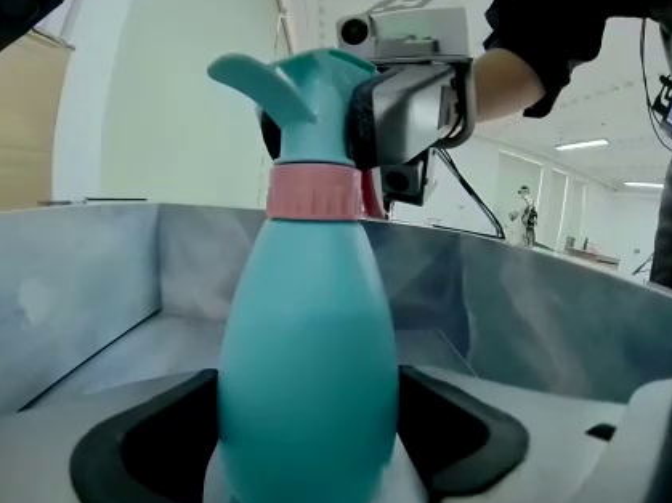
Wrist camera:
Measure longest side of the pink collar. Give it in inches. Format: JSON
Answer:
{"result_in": 1.4}
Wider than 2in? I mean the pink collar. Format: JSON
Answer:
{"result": false}
